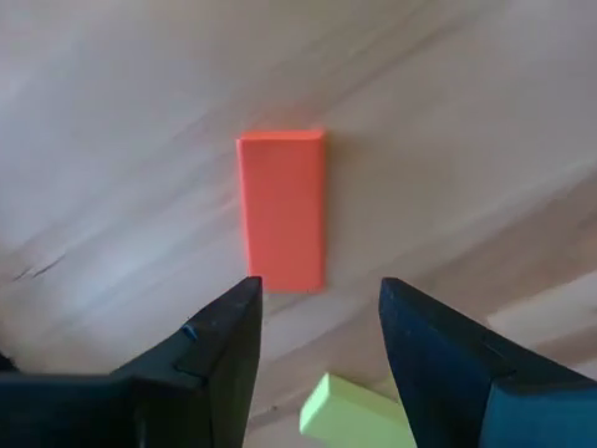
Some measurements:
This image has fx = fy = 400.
Ranking the point at (263, 344) and the point at (195, 101) by depth, the farther comes out as the point at (263, 344).
Of the point at (274, 184) and the point at (495, 354), the more remote from the camera is the point at (274, 184).
The depth of the red bar near (282, 208) is 14.8 centimeters.
The straight-line distance between the red bar near (282, 208) and the point at (178, 244) is 5.2 centimeters.
